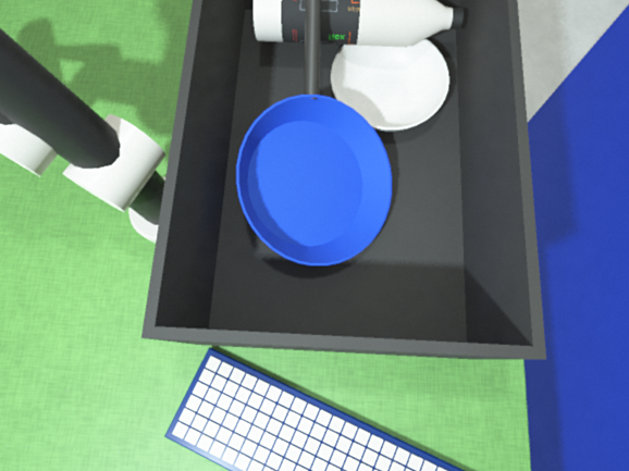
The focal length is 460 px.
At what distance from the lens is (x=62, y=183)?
743mm

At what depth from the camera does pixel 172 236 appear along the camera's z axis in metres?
0.501

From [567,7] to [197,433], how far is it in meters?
1.758

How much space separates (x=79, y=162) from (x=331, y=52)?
0.479 meters

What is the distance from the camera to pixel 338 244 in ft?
2.239

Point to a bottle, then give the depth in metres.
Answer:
(350, 13), 0.658 metres

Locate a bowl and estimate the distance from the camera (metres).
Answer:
[391, 83], 0.771 metres

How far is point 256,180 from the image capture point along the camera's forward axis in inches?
25.33

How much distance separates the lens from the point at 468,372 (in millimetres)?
653

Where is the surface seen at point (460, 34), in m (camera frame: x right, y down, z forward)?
(0.247, -0.340, 0.765)

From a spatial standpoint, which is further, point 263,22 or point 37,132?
point 263,22

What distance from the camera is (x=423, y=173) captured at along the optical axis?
73.1cm

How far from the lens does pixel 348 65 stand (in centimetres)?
75.8

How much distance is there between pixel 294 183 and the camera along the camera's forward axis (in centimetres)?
66.7

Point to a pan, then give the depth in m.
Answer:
(313, 166), 0.681 m

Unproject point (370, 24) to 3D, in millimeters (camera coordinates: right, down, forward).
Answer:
(82, -309, 665)

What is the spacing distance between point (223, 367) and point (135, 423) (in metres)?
0.146

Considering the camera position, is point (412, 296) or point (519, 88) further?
point (412, 296)

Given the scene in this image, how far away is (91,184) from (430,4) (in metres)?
0.527

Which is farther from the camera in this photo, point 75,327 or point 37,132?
point 75,327
